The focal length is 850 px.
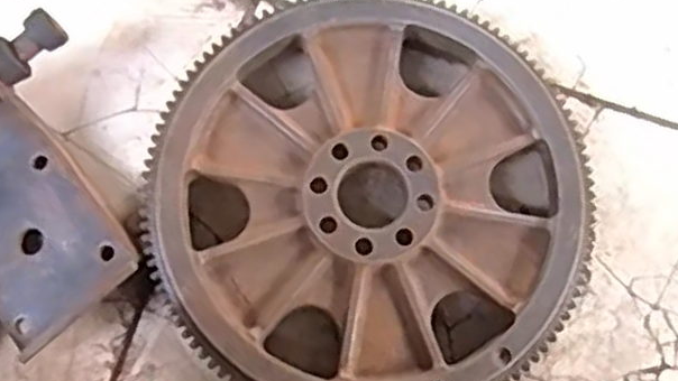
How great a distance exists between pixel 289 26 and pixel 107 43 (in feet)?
0.513

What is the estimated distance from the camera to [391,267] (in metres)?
0.601

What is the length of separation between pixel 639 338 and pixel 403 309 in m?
0.186

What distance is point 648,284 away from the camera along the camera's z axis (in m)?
0.645

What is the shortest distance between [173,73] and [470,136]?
0.786 ft

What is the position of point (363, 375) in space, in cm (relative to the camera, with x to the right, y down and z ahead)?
(1.7, 12.9, 58.5)

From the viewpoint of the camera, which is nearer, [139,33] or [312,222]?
[312,222]

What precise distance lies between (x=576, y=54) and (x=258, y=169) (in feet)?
0.905

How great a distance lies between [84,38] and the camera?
676 millimetres

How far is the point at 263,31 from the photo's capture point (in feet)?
2.073

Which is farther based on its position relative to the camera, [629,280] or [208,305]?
[629,280]

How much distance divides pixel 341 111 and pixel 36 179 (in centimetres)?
23.3

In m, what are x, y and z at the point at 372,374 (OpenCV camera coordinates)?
(0.023, 0.130, 0.594)

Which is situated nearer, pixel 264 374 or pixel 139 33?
pixel 264 374

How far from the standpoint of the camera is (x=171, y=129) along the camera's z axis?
614 mm

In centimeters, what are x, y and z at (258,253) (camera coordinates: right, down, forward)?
(-5.8, 4.5, 60.6)

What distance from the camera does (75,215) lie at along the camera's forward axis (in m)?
0.624

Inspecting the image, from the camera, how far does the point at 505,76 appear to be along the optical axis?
0.633m

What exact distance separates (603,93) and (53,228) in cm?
43.8

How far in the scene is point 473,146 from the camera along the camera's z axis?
0.631m

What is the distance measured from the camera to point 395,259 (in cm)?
59.8
